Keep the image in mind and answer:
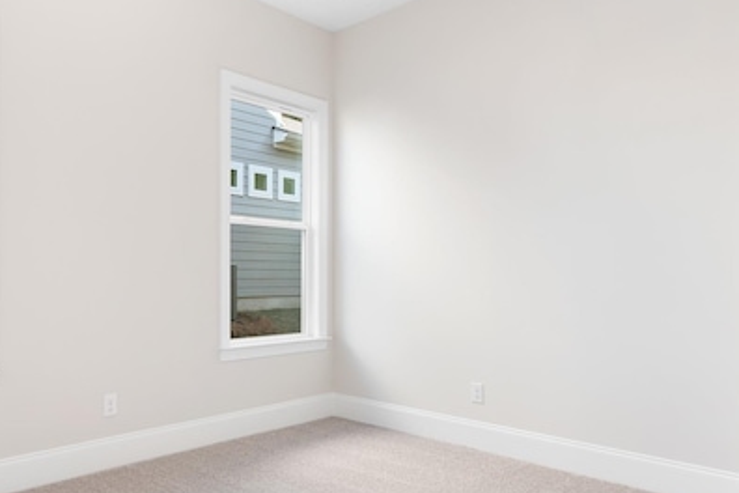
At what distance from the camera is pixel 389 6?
4.21 meters

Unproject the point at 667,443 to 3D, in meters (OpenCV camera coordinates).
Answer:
(1.44, 0.98, 3.09)

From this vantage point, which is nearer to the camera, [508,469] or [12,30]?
[12,30]

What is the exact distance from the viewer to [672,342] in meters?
3.09

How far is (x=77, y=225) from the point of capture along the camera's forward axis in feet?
9.68

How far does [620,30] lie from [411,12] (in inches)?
54.7

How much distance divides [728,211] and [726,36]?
0.80 m

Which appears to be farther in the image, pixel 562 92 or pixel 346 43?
pixel 346 43

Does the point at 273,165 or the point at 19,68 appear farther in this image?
the point at 273,165

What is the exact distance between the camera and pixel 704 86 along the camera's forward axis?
121 inches

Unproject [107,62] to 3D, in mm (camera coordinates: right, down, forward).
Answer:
(-1439, -1006, 3127)

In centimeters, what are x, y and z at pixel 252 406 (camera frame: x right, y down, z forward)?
(-79, 108, 387)

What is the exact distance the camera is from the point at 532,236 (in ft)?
11.7

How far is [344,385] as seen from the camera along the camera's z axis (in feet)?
14.5

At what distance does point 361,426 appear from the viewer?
4159 millimetres

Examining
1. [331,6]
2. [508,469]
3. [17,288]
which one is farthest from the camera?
[331,6]

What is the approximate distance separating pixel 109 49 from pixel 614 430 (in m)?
3.39

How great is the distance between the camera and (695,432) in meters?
3.02

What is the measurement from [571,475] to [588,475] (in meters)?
0.08

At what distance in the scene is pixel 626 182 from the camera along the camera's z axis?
3.27 m

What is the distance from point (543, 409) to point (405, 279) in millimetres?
1196

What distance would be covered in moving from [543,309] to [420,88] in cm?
166

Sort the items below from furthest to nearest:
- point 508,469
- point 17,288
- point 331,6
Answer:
point 331,6, point 508,469, point 17,288
